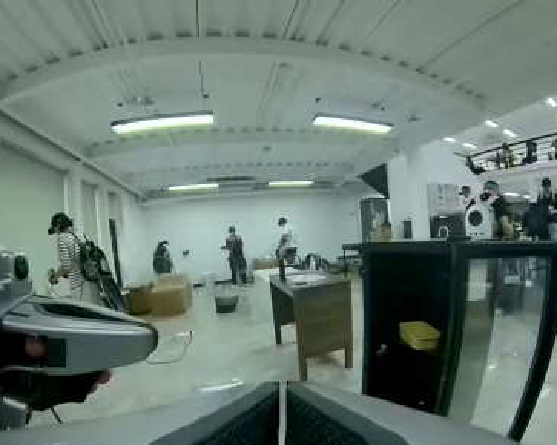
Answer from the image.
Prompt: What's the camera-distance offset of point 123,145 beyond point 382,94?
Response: approx. 44 cm

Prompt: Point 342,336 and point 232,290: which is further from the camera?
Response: point 232,290

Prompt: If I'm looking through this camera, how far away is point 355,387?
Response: approx. 132 cm

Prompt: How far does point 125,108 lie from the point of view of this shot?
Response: approx. 251 cm

